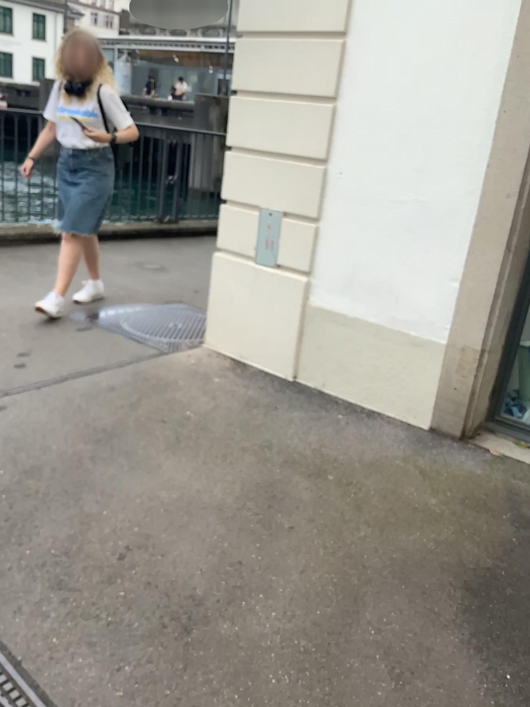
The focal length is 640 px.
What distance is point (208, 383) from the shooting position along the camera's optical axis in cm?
325

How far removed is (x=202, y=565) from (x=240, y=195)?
208 centimetres

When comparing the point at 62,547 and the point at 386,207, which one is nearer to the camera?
the point at 62,547

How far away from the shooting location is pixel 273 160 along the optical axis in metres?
3.25

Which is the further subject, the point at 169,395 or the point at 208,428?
the point at 169,395

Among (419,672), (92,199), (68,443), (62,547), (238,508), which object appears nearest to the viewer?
(419,672)

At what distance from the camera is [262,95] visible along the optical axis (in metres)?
3.23

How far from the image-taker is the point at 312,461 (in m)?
2.62

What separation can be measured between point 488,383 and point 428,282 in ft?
1.74

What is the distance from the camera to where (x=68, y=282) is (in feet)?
13.2

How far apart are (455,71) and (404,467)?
5.35 feet

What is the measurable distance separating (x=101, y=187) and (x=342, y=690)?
10.4 feet

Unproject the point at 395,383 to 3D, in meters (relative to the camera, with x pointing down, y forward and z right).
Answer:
(0.14, 3.07, 0.62)

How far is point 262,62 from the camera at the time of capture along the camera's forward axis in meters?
3.20

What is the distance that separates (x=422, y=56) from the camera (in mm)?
2692

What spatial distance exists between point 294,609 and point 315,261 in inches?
72.1

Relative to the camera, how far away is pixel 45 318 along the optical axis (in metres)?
3.94

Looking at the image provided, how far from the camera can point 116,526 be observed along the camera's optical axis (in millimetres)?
2105

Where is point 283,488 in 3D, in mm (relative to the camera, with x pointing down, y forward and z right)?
(501, 2410, 67)

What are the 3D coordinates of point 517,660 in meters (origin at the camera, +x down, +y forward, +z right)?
(0.82, 1.74, 0.68)

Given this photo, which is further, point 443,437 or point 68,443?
point 443,437

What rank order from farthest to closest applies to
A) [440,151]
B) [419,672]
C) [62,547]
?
[440,151]
[62,547]
[419,672]

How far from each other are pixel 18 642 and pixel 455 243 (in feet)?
7.16
